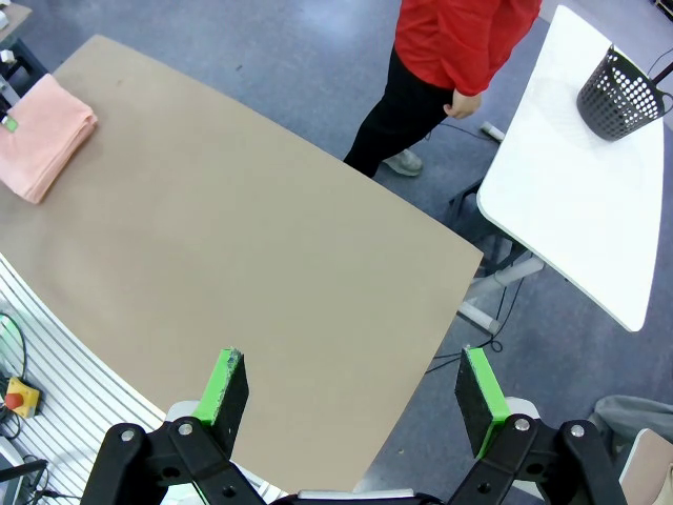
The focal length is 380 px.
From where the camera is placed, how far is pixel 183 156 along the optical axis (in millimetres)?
733

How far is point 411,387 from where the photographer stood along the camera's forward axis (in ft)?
2.200

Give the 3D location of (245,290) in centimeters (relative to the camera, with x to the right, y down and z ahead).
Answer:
(-16.9, 5.8, 67.8)

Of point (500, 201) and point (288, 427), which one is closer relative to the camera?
point (288, 427)

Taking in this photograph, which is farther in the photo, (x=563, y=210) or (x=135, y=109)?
(x=563, y=210)

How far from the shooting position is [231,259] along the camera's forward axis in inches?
27.15

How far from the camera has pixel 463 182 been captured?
1847 mm

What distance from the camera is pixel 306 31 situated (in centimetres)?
198.5

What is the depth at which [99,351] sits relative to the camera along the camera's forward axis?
1.996 feet

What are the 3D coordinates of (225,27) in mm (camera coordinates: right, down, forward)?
(-680, -1398, 1935)

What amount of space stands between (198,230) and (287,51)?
166.6 cm

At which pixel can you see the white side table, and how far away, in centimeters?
(568, 189), 85.2 centimeters

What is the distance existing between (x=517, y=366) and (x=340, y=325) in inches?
52.35

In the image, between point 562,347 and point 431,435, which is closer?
point 431,435

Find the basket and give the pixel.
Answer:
(620, 88)

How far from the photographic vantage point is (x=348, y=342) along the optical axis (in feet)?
2.225

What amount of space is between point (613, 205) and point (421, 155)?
43.83 inches

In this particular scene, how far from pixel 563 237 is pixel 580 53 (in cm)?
82.7

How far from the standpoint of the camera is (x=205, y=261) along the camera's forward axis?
68.2 centimetres
